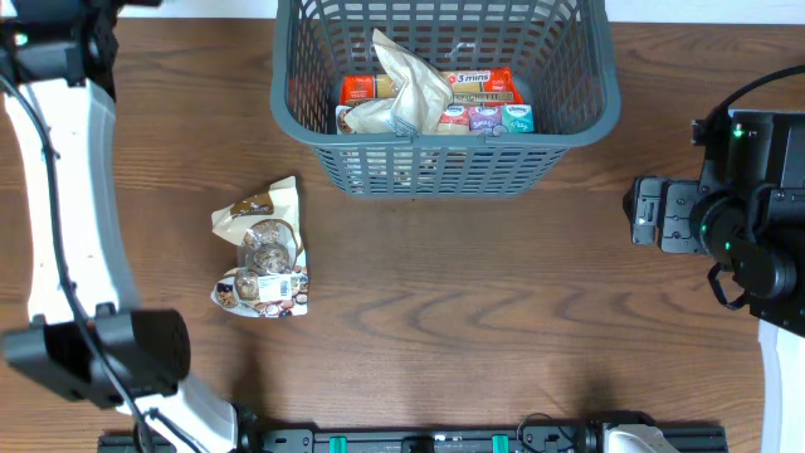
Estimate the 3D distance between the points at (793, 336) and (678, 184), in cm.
19.3
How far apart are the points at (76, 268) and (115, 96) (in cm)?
15.8
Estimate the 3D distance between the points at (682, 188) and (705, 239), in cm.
5.8
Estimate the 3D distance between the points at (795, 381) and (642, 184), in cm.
22.9
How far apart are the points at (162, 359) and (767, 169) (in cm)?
47.3
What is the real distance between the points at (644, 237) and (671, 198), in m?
0.05
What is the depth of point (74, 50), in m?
0.44
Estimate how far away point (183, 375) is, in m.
0.50
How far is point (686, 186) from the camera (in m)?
0.52
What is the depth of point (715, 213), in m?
0.47
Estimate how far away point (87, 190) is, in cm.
43.0
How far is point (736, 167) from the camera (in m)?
0.42
